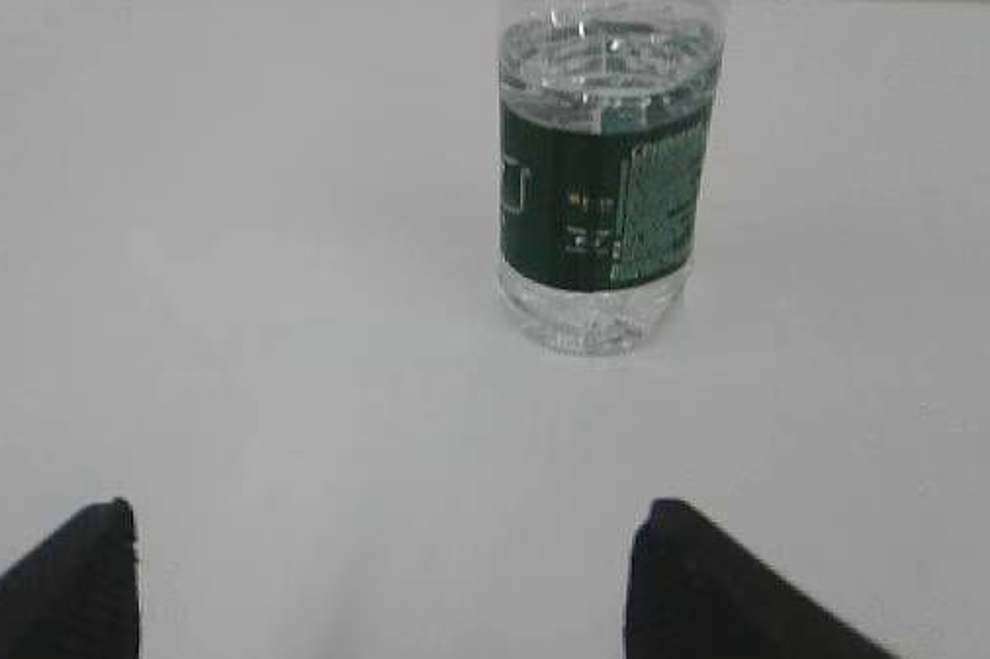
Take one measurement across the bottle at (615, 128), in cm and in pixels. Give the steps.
Actual size ~ 5.5 cm
Endpoints: (501, 128), (707, 128)
Apparent size = 707 - 501 = 206 px
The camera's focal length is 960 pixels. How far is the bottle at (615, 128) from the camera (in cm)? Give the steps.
Depth = focal length * actual size / apparent size = 960 * 5.5 / 206 = 25.6 cm
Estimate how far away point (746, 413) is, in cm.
27.9
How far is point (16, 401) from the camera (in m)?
0.305
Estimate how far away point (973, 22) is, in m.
0.460
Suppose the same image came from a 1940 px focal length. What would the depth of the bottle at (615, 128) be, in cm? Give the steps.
Depth = focal length * actual size / apparent size = 1940 * 5.5 / 206 = 51.8 cm
